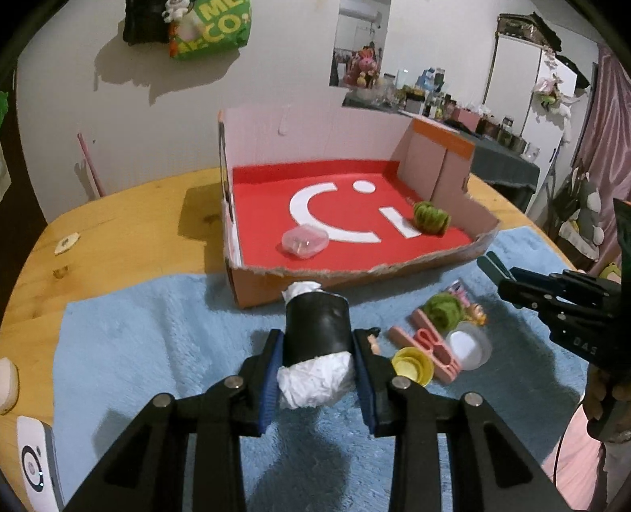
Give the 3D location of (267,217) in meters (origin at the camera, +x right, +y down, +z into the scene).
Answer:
(-0.050, -0.040, 0.254)

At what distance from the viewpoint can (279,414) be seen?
12.0 cm

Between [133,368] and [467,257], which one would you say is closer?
[133,368]

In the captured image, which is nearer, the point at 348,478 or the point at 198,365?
the point at 348,478

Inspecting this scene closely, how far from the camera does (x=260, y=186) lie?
0.300 meters

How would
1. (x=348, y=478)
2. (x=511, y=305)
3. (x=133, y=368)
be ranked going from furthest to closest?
(x=511, y=305), (x=133, y=368), (x=348, y=478)

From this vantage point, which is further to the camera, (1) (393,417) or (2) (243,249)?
(2) (243,249)

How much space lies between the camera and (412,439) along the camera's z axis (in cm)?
5.0

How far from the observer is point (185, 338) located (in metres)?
0.149

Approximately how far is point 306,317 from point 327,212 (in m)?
0.171

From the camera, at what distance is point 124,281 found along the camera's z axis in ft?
0.605

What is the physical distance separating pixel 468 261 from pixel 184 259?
0.292m

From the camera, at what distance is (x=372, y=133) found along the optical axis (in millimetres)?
294

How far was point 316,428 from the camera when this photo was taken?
0.377 ft

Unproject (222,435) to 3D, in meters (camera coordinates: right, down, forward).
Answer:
(-0.027, 0.050, 0.052)

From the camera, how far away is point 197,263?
209mm

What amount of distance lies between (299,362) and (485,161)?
2.821 ft

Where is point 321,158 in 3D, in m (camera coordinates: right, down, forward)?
(0.008, -0.128, 0.306)

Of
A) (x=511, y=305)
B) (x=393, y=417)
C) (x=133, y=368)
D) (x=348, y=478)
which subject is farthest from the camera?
(x=511, y=305)

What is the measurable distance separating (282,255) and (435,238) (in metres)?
0.172

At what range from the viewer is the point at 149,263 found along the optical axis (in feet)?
0.670

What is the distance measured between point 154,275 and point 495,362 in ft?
0.987

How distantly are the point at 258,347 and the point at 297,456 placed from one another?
7.5 centimetres
